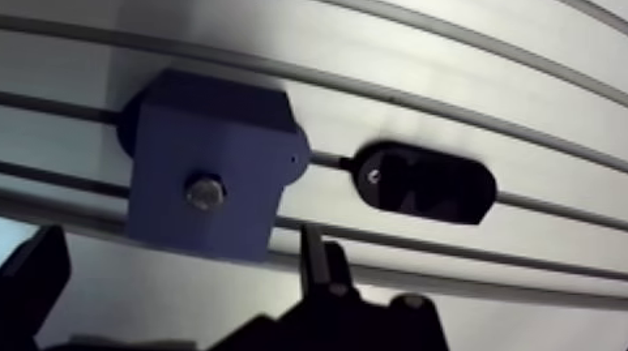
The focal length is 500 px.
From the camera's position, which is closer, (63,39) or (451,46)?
(63,39)

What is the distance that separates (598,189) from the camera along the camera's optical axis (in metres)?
0.357

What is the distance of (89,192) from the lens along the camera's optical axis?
308 millimetres

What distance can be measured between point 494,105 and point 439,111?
0.038m

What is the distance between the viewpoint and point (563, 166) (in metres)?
0.343

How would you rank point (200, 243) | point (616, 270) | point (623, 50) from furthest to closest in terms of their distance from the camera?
point (616, 270), point (623, 50), point (200, 243)

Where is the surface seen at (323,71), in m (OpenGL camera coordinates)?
(0.006, 0.063, -0.298)

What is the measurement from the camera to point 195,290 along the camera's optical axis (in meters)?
0.341

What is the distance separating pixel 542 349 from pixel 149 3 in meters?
0.430

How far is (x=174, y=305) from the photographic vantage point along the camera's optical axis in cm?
34.5

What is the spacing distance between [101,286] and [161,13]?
19.5 cm

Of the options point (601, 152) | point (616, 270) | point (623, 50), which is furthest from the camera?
point (616, 270)

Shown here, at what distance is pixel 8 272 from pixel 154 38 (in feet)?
0.615

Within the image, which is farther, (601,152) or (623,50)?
(601,152)

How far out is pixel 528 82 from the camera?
12.26 inches

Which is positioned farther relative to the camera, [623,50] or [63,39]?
[623,50]

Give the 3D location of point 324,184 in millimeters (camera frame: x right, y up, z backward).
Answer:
(7, -6, -325)

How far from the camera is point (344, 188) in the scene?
328 mm

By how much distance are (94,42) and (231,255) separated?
0.149m

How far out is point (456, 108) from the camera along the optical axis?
320 mm

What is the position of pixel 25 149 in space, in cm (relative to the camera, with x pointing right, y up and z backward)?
(-18.8, 1.8, -28.8)

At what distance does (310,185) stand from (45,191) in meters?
0.180

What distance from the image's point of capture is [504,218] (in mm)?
355
